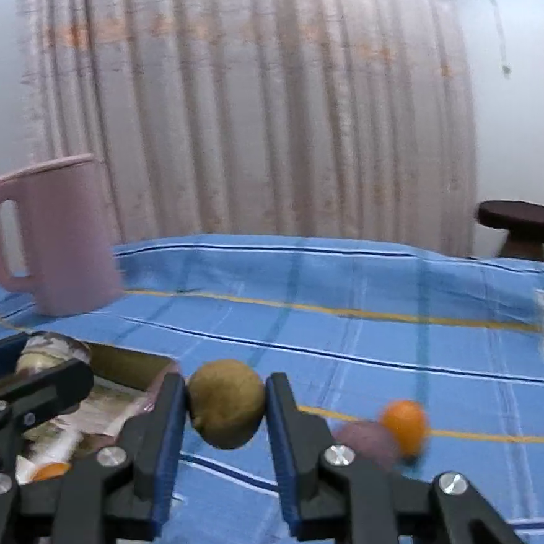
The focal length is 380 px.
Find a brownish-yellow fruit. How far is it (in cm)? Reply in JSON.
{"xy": [224, 390], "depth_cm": 10.9}
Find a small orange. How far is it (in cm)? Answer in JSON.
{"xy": [403, 417], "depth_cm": 21.5}
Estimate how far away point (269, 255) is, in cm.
48.2
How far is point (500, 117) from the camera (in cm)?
176.3
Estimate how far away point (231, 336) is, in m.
0.40
